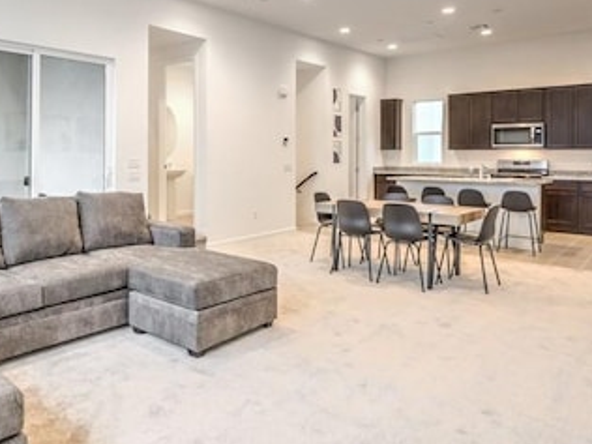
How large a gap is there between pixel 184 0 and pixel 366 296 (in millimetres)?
3937

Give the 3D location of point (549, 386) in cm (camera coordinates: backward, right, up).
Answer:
(-321, 127, -83)

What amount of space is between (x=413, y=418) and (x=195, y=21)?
5047 mm

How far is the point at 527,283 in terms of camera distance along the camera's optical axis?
18.2 feet

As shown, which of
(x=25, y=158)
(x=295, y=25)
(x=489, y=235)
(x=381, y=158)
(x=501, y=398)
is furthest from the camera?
(x=381, y=158)

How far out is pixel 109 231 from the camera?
3.99 meters

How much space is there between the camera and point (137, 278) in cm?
345

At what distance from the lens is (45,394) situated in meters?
2.56

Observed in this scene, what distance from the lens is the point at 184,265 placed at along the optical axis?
3.53 metres

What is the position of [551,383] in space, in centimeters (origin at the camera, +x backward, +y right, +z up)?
(-327, 130, -83)

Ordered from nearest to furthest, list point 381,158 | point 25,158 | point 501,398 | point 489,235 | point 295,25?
point 501,398 < point 25,158 < point 489,235 < point 295,25 < point 381,158

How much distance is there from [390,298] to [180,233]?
184 centimetres

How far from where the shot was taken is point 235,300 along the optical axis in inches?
135

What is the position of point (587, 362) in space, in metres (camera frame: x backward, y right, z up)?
(-3.62, 1.63, -0.78)

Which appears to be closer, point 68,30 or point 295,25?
point 68,30

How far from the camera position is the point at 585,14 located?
7.61m

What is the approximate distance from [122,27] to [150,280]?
311 centimetres

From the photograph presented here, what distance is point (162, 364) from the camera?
304 cm

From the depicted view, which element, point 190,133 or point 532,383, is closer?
point 532,383

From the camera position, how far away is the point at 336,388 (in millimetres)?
2944

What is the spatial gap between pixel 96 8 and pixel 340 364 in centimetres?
402

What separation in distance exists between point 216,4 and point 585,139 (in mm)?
6084

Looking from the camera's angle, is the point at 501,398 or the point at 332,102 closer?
the point at 501,398
